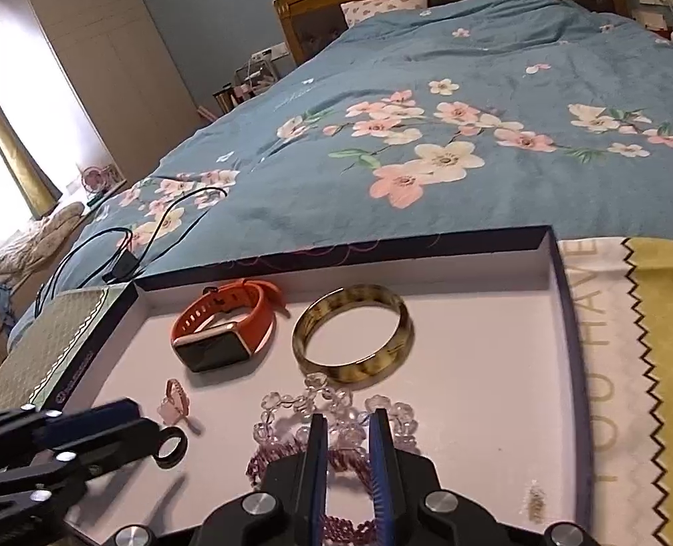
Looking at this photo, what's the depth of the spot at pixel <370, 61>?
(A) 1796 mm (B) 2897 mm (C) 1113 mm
C

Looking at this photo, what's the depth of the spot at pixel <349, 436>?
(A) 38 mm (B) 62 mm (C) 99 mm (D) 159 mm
D

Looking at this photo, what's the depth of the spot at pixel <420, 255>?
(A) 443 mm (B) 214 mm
B

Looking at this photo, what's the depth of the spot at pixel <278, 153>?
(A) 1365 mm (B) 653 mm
B

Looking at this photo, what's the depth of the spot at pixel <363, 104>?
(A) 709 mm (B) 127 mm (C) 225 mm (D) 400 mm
A

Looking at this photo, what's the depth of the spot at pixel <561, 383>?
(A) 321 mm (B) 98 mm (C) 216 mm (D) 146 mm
D

